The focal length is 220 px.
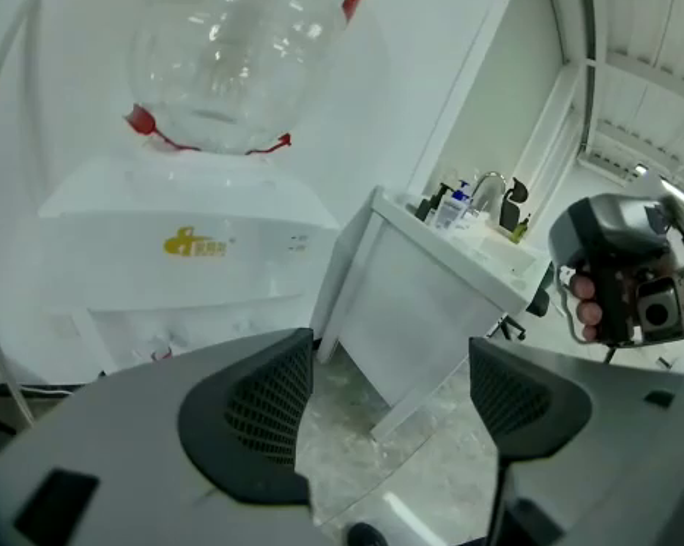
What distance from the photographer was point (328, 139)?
18.97 inches

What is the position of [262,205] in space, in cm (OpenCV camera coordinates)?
(-8.3, -6.7, 22.2)

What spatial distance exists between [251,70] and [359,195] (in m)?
0.498

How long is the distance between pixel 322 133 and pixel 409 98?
285mm

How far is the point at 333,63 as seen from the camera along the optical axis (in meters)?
0.359

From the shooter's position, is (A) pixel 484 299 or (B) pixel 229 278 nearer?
(B) pixel 229 278

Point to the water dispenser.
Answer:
(186,240)

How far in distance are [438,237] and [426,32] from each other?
1.903 ft

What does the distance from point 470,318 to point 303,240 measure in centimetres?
43.0

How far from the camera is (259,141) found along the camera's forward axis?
0.827ft

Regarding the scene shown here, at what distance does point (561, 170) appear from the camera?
85.43 inches

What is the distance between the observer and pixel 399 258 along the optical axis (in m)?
0.626

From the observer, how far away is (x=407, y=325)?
2.076 feet

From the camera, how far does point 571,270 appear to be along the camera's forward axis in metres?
0.096

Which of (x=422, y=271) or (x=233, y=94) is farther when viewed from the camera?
(x=422, y=271)

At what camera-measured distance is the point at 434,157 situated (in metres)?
0.677

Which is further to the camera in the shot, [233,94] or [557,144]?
[557,144]

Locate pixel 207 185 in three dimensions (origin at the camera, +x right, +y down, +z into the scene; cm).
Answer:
(-13.7, -8.1, 20.1)
